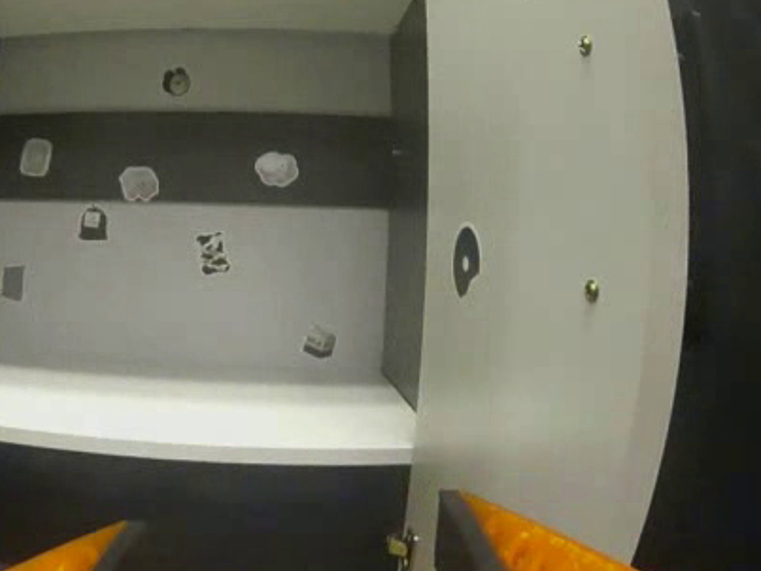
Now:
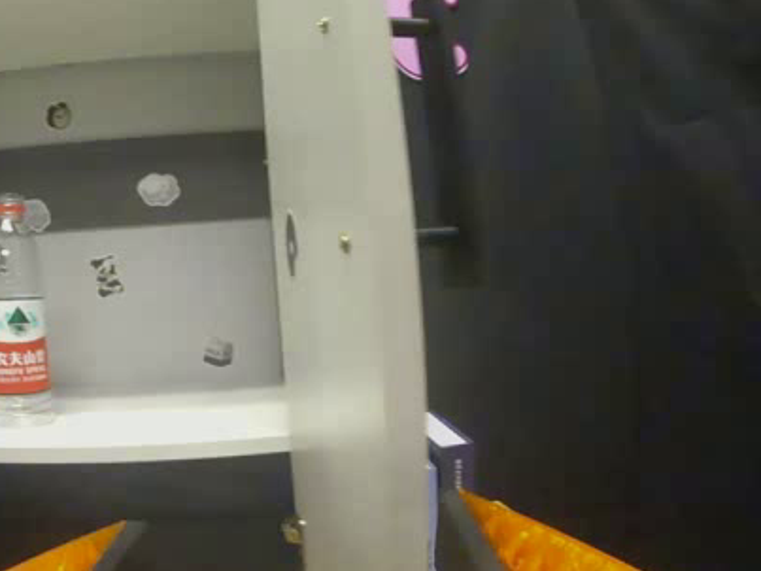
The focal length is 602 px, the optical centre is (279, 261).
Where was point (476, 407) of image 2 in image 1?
hidden
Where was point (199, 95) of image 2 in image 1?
[328, 74]
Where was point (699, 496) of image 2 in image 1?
[750, 530]
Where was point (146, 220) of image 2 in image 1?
[259, 199]
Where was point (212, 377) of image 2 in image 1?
[310, 368]
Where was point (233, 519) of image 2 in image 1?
[308, 513]
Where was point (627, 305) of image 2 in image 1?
[713, 329]
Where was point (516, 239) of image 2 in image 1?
hidden
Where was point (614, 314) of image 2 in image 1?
[700, 337]
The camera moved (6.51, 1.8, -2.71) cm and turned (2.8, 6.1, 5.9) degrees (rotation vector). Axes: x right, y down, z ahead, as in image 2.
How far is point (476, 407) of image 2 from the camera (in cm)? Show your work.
Same point in image 1: hidden, so can't triangulate
Estimated depth ≈ 107.8 cm
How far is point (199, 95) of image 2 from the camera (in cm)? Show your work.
Same point in image 1: (328, 74)
Lens distortion: too large to triangulate
Estimated depth ≈ 78.4 cm
